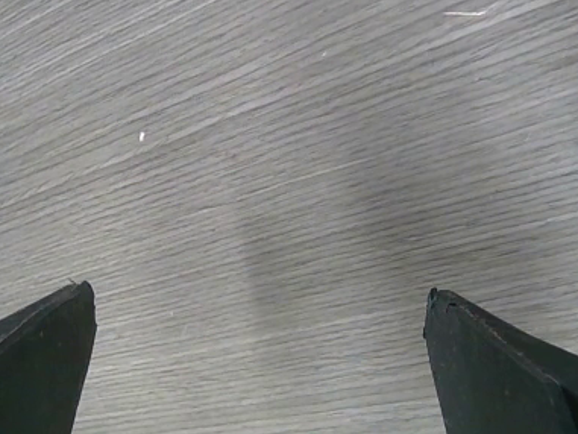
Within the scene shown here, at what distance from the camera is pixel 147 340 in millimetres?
241

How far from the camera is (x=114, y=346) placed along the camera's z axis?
0.813 feet

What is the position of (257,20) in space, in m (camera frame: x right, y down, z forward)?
(-0.012, -0.073, 0.222)

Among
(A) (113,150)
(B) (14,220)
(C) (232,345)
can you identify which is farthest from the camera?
(B) (14,220)

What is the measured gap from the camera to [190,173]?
9.18 inches

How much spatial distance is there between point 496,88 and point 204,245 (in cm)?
11.8

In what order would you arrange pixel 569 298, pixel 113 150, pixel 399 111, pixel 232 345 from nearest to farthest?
1. pixel 569 298
2. pixel 399 111
3. pixel 232 345
4. pixel 113 150

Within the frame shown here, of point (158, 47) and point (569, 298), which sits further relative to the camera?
point (158, 47)

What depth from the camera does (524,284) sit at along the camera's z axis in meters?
0.186

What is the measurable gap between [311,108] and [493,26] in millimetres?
65

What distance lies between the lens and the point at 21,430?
0.345 feet

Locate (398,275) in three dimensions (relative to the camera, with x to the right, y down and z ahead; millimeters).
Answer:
(37, 20, 201)

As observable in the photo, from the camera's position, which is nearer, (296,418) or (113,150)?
(296,418)

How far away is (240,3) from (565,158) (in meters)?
0.127

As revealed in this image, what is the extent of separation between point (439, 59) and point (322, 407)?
12.6 cm

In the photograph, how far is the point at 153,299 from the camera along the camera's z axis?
24.0 centimetres

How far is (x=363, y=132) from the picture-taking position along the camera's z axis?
20.6cm

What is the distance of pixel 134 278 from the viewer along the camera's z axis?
0.244 metres

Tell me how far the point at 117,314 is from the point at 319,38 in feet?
0.452

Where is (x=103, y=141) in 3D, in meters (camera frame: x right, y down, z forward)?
(-0.079, -0.032, 0.250)

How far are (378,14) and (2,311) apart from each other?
21.3 centimetres

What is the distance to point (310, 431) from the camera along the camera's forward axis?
0.213 meters
